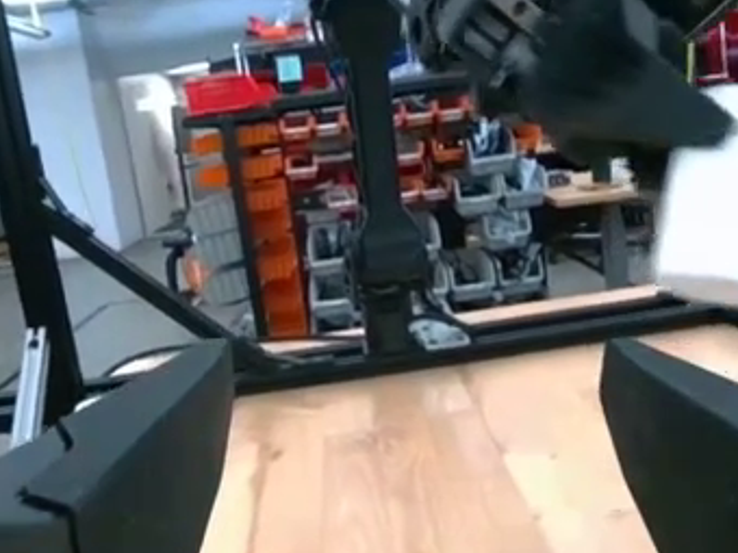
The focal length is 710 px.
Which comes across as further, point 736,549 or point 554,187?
point 554,187

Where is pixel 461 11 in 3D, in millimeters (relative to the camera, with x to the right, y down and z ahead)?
(39, -114, 296)

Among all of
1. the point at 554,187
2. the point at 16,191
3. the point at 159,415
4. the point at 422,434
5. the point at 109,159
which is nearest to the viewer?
the point at 159,415

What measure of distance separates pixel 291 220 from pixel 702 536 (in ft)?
9.01

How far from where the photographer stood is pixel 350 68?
670 millimetres

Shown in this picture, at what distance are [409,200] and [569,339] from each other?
1.75 metres

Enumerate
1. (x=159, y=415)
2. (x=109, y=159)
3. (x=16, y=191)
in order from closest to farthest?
(x=159, y=415), (x=16, y=191), (x=109, y=159)

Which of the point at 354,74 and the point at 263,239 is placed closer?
the point at 354,74

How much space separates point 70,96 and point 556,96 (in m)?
5.49

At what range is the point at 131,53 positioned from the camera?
16.887 feet

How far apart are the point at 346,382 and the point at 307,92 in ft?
6.34

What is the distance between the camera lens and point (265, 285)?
9.525 feet

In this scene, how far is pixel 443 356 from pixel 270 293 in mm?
2185

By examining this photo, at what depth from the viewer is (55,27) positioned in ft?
16.55

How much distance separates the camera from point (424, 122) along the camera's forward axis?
241.3 centimetres

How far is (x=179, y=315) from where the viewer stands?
756mm

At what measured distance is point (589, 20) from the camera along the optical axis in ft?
0.93

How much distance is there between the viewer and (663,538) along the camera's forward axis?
9.2cm

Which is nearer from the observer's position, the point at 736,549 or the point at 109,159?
the point at 736,549

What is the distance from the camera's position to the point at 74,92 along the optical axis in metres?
5.10

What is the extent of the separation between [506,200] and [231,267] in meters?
1.19

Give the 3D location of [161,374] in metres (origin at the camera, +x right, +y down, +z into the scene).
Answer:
(-0.027, 0.012, 0.089)

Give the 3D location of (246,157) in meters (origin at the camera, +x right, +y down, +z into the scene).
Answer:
(-0.495, -0.483, 2.784)
